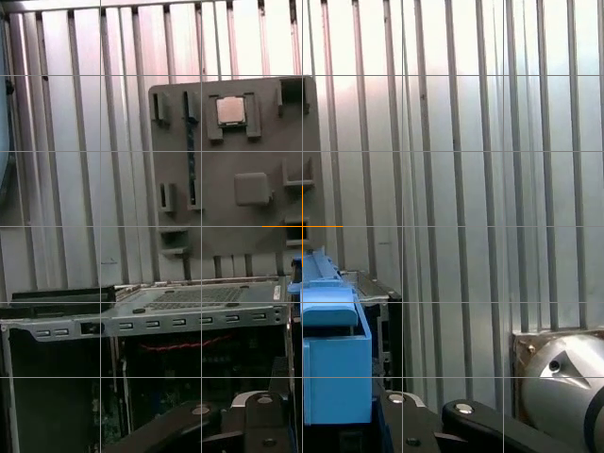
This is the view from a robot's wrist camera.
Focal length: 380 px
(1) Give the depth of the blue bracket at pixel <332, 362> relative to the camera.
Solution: About 11.2 centimetres
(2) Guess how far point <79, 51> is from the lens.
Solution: About 47.0 centimetres
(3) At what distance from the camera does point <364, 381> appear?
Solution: About 11.2 centimetres
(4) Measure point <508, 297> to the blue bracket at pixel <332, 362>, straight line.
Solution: About 46.9 centimetres
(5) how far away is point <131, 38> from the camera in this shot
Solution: About 47.1 centimetres
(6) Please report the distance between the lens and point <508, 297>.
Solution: About 49.4 centimetres
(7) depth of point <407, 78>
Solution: About 48.1 centimetres
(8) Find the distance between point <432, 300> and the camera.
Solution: About 49.1 centimetres
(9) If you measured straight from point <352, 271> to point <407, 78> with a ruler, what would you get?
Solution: About 25.9 centimetres
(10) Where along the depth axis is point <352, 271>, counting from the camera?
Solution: About 48.5 centimetres
